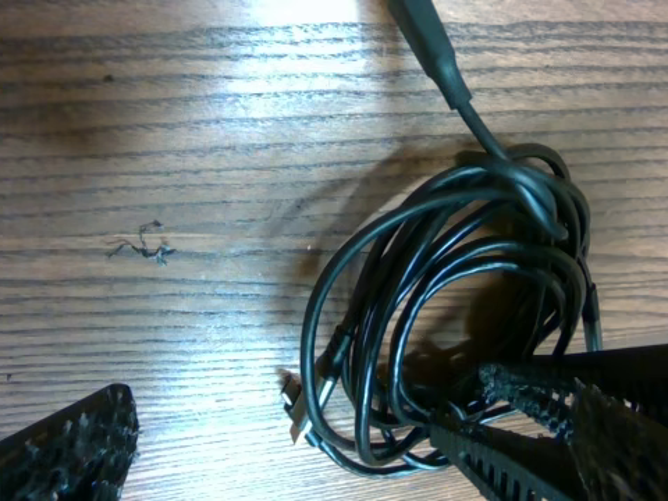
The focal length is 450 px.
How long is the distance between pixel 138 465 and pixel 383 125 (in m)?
0.158

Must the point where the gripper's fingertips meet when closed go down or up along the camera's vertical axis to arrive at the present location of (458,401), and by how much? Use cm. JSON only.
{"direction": "down", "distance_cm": 3.1}

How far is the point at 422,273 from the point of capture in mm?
157

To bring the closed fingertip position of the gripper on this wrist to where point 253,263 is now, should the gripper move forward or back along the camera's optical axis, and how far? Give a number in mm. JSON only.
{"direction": "forward", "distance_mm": 62}

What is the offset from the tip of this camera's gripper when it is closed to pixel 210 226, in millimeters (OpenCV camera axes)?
(-44, -42, 53)

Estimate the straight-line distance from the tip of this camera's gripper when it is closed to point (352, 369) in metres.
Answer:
0.068

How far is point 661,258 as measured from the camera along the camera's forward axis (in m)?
0.215

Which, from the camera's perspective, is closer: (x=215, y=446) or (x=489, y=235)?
(x=489, y=235)

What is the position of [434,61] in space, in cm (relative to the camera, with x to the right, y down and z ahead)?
(3.2, -5.9, 14.0)

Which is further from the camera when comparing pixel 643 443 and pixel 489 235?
pixel 489 235

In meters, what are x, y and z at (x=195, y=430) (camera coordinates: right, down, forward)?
(-0.054, 0.070, 0.179)

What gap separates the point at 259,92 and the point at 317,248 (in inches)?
2.17

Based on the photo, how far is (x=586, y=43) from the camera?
0.157m

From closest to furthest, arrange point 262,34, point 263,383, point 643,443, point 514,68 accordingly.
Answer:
point 643,443, point 262,34, point 514,68, point 263,383

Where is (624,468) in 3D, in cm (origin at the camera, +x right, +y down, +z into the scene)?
(5.1, 3.8, 7.5)

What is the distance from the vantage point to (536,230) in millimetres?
170

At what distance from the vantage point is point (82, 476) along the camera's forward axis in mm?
83

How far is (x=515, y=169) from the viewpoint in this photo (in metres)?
0.147

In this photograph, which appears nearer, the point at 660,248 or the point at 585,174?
the point at 585,174

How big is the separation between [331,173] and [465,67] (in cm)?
5.7

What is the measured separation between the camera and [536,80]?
157 millimetres

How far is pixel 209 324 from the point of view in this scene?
16.2cm

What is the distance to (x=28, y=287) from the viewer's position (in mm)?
140

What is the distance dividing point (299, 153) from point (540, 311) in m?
0.119

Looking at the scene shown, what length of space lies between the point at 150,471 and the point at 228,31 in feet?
0.536

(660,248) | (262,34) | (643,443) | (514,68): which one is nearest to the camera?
(643,443)

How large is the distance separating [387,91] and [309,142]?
0.030 meters
